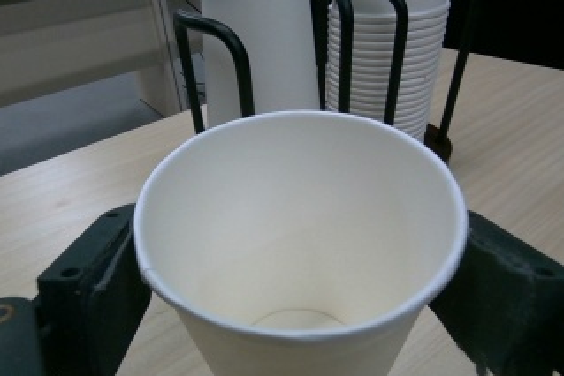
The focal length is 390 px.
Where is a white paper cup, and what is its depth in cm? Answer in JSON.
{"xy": [303, 216], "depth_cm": 11.4}
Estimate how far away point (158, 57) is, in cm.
161.7
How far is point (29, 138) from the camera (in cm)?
185.0
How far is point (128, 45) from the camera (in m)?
1.524
